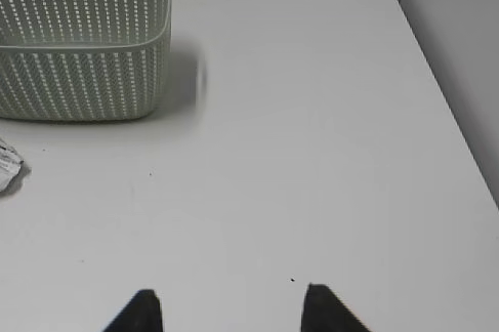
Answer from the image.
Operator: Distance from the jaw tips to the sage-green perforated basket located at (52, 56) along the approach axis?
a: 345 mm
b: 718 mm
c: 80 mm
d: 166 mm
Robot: a
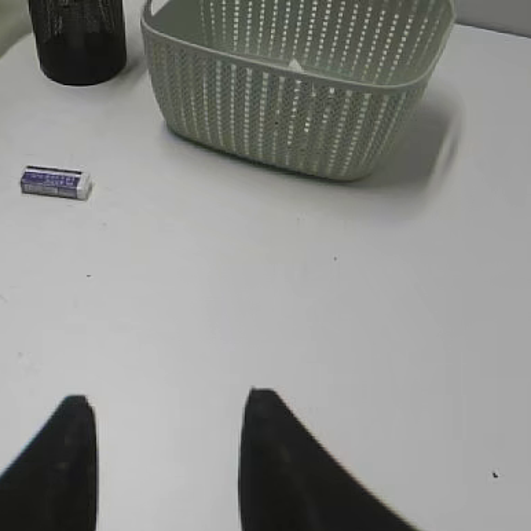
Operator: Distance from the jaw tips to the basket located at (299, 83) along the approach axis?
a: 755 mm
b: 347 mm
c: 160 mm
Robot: b
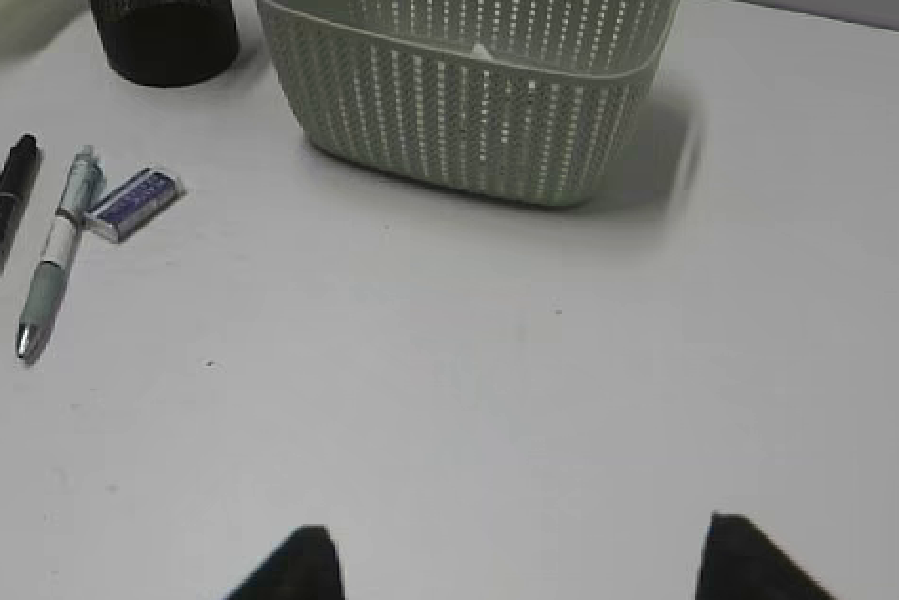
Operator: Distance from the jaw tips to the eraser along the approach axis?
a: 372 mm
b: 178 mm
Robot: a
